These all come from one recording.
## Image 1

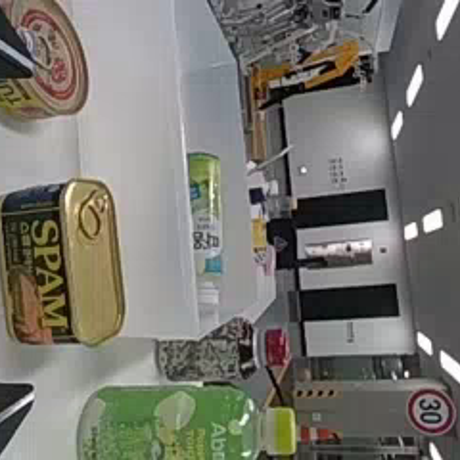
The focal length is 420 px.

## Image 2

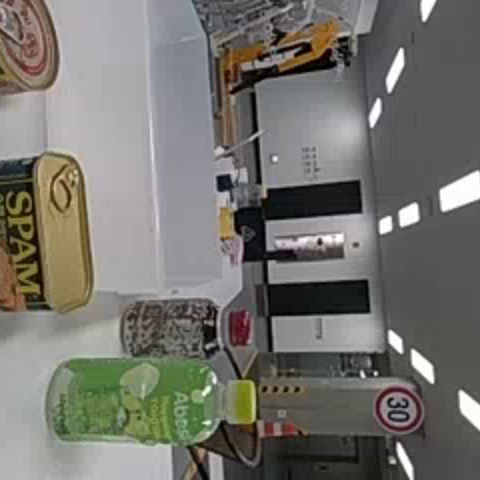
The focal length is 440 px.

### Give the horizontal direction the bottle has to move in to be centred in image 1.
right

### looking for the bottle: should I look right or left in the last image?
left

